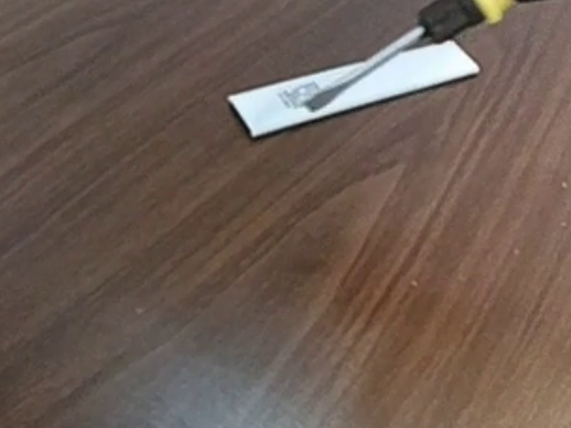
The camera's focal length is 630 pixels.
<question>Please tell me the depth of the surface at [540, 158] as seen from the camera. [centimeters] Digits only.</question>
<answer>32.6</answer>
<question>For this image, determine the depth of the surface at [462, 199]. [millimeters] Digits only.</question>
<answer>302</answer>
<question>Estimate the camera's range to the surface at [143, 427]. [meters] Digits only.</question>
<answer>0.219</answer>
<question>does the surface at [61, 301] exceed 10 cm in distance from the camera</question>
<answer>Yes</answer>
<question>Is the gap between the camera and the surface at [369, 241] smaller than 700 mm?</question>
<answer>Yes</answer>
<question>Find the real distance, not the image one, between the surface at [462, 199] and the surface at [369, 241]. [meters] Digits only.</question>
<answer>0.057</answer>
